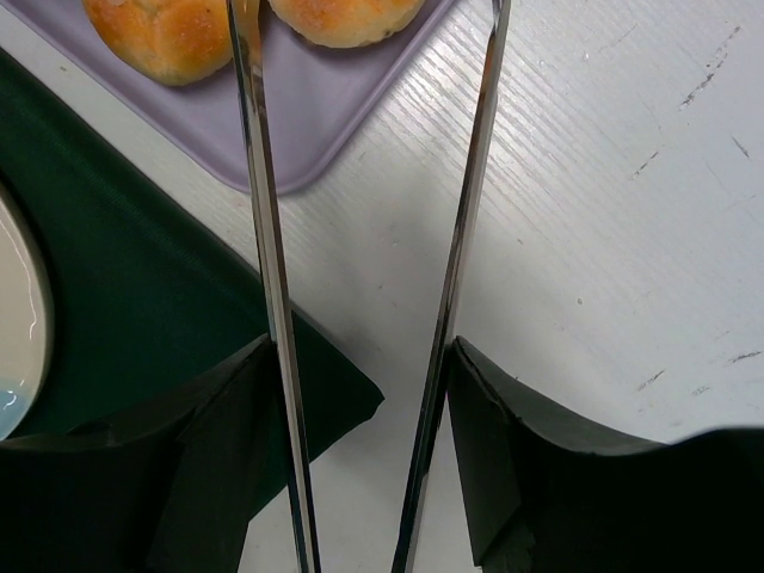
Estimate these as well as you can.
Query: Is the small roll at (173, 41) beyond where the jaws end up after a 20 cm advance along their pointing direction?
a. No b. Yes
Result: a.
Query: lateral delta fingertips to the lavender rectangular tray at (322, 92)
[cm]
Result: Left 2.0 cm
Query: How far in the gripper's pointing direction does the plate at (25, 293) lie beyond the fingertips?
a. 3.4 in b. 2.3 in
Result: b.
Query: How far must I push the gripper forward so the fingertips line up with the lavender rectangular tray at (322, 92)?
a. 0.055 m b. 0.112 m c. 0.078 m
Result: b.
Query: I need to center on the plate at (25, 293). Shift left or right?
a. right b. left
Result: b.
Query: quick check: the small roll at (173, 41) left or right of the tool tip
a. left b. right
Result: a.
